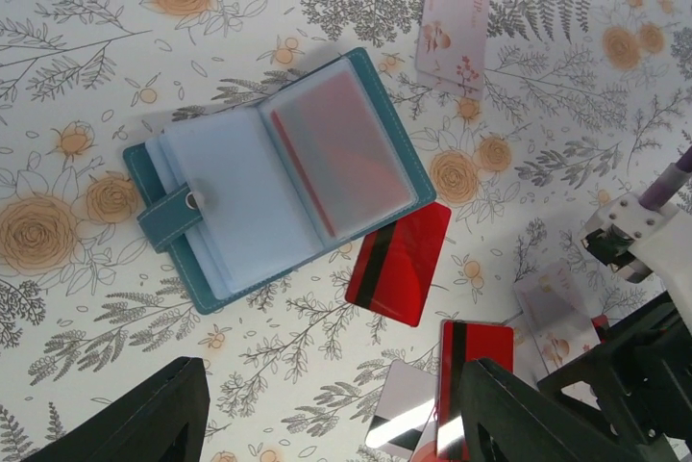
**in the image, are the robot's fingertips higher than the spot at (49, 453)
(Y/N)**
Y.

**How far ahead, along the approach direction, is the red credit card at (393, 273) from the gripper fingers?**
The red credit card at (393, 273): 163 millimeters.

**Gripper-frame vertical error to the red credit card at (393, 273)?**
Shift 69 millimeters down.

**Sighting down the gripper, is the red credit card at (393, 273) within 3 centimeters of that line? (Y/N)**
N.

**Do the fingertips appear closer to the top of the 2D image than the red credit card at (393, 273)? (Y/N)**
N.

